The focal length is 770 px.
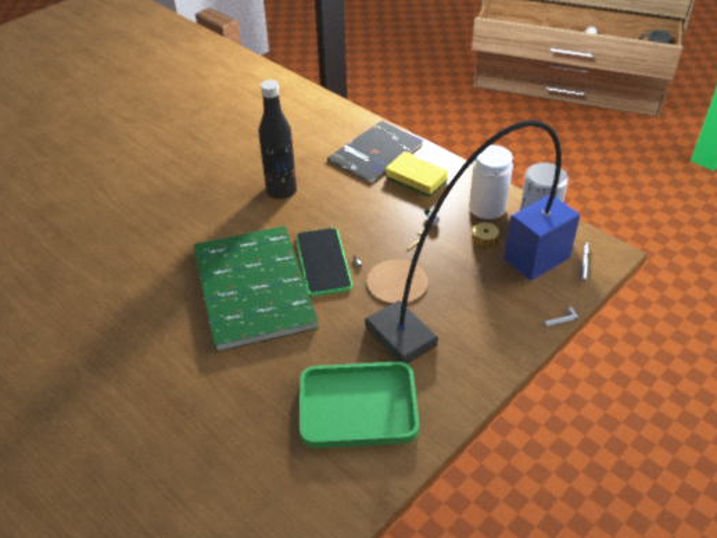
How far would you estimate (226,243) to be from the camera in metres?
1.38

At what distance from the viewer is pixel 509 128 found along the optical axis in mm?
1067

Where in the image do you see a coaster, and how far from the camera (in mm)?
(393, 280), 1321 mm

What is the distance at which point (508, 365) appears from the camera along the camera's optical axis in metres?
1.19

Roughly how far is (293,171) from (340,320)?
1.146ft

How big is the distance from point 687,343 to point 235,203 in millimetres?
1369

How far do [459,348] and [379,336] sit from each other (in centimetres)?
12.9

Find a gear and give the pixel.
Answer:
(484,235)

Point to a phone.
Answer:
(323, 261)

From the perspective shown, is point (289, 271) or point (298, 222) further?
point (298, 222)

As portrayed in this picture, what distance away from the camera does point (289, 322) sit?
124.0 cm

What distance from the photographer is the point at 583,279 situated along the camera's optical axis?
51.65 inches

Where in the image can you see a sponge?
[416, 174]

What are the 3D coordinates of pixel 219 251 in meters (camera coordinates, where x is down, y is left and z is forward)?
(-0.030, 0.243, 1.362)

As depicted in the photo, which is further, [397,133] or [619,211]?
[619,211]

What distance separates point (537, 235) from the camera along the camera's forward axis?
1.25 meters

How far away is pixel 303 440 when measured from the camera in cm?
109.2

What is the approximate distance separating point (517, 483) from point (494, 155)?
2.850 ft

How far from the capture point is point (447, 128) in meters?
2.90

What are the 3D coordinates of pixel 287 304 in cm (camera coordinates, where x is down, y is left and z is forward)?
(5.8, 11.6, 126.8)

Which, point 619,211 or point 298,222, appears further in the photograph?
point 619,211
